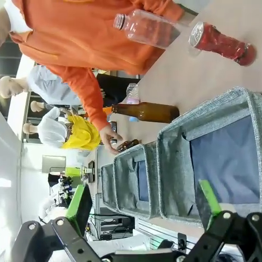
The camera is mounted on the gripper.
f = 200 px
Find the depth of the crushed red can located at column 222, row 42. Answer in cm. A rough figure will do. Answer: It's 30 cm away.
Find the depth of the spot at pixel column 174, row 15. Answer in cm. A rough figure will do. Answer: It's 60 cm away.
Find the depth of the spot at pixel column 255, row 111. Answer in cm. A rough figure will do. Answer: It's 24 cm away.
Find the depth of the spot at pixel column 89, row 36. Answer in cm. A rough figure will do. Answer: It's 64 cm away.
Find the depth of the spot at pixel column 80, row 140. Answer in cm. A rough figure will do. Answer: It's 264 cm away.
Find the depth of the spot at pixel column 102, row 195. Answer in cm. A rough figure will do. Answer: It's 108 cm away.
